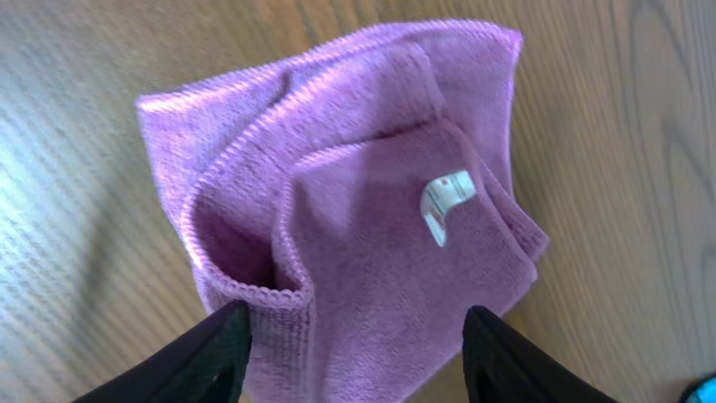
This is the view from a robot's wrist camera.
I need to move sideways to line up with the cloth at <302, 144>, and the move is 0.9 inches left.
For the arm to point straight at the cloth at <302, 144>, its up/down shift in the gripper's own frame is 1.1 inches up.
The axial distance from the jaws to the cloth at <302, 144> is 2.9 inches.
